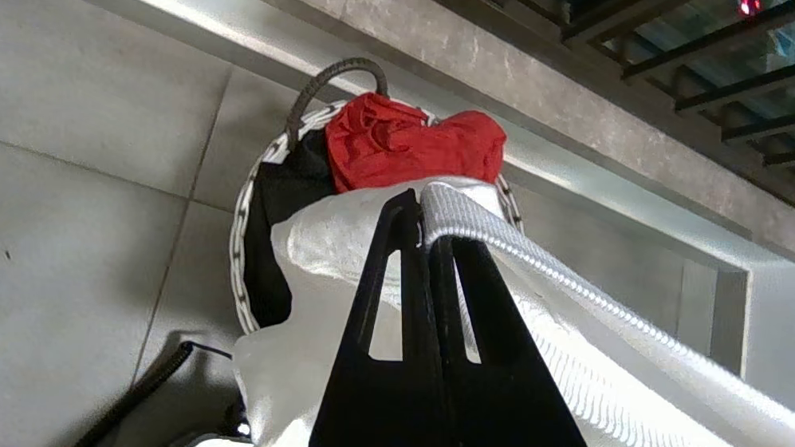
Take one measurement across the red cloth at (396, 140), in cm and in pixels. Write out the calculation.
True size ~ 20.8 cm
Edge pixels: (327, 145), (504, 133)
Size in the image = sqrt((504 - 327)**2 + (145 - 133)**2) = 177 px
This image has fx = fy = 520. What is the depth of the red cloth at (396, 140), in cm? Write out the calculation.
Distance from the camera = focal length * true size / size in the image = 520 * 20.8 / 177 = 61.1 cm
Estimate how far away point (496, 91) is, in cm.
77.0
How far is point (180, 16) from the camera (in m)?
0.770
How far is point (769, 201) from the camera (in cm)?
106.0
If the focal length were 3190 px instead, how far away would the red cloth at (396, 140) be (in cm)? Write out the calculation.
Distance from the camera = focal length * true size / size in the image = 3190 * 20.8 / 177 = 374.9 cm
